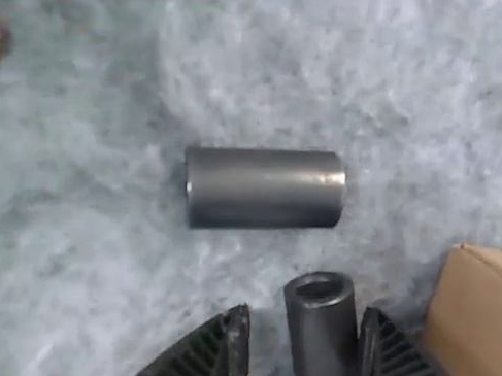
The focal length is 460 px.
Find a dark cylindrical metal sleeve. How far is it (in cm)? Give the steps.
Position in the image: (238, 188)
Edges: (187, 187), (344, 190)
Apparent size = sqrt((344 - 187)**2 + (190 - 187)**2) = 157 px
Real size ~ 4.0 cm
Distance from the camera = focal length * real size / apparent size = 460 * 4.0 / 157 = 11.7 cm
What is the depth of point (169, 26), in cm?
11.3
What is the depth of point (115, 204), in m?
0.121
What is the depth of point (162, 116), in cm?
11.8
